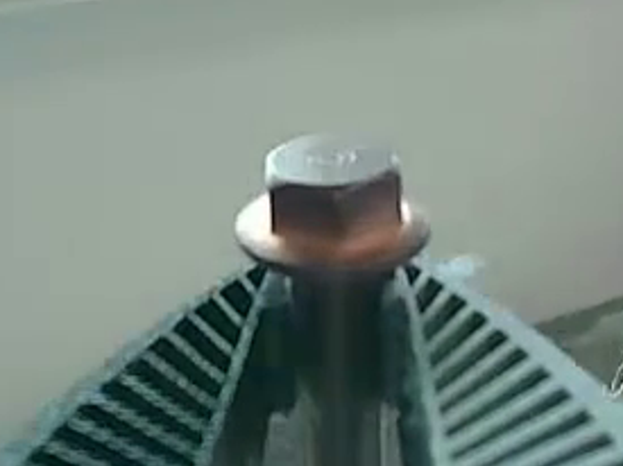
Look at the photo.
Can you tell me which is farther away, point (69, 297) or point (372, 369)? Point (69, 297) is farther.
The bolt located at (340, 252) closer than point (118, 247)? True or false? true
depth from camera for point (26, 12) Close to 45.5 centimeters.
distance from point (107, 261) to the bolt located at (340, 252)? Roughly 41.7 centimeters.
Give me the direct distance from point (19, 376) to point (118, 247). I get 7.8 centimeters.
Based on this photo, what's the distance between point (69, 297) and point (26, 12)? 14.2 centimeters
